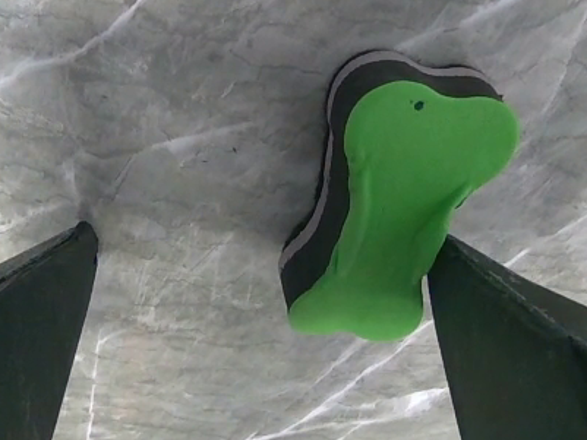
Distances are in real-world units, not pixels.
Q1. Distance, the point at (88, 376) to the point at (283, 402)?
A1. 67 mm.

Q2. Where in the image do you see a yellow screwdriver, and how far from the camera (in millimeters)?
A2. I can't find the yellow screwdriver in this picture.

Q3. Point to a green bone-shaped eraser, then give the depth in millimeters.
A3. (403, 206), 127 mm

